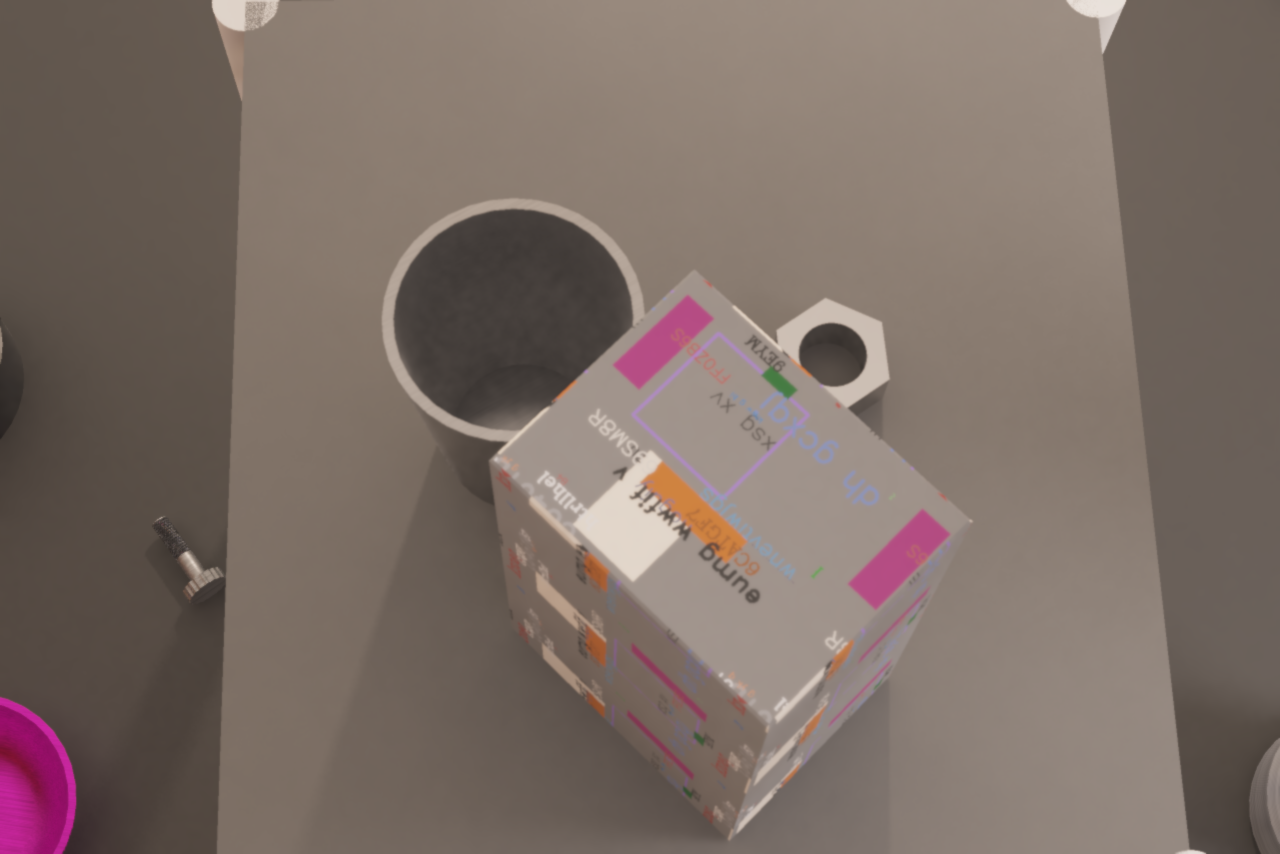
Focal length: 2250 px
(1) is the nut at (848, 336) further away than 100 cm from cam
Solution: nope
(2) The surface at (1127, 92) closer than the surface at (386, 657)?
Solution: nope
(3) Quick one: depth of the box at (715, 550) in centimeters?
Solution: around 51.3 cm
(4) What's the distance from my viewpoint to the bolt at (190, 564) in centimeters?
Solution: around 97.5 cm
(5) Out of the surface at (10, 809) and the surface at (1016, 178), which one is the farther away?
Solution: the surface at (10, 809)
